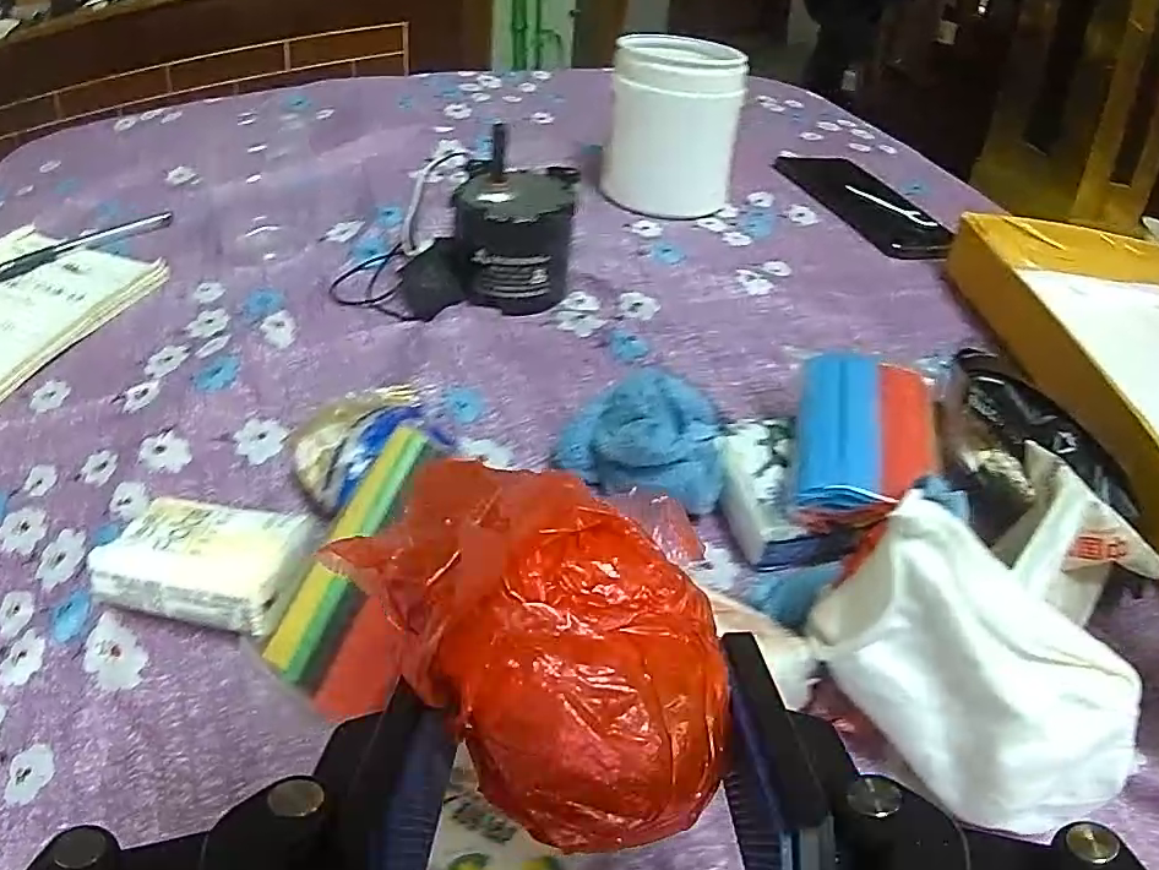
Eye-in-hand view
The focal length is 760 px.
Grasp planning: width of the red plastic bag at x=561, y=641? Answer in a sentence. Answer: The real-world width of the red plastic bag at x=561, y=641 is close to 1.5 inches.
How far is the red plastic bag at x=561, y=641 from me, looking through this camera? Answer in a sentence. Answer: Seen from the camera, the red plastic bag at x=561, y=641 lies at a depth of 3.8 inches.
Tell me how far into the scene the phone sits, measured from the camera. Tell me briefly. Answer: The phone is at a depth of 20.1 inches.
